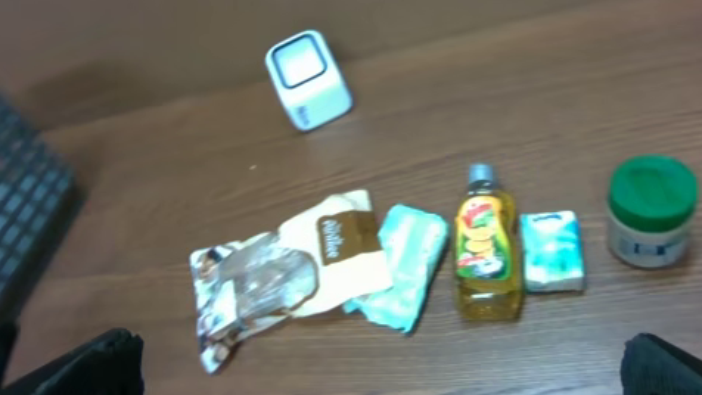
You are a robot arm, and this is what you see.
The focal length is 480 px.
* **range to the surface at (263, 112):** 0.798 m.
* **camera depth of the surface at (596, 193):** 0.474 m.
* **d(the surface at (263, 158), the surface at (596, 193)):** 0.460 m.
* **distance camera to the surface at (263, 158):** 0.723 m.
* **d_depth(the surface at (173, 351), the surface at (689, 254)):** 0.159 m.
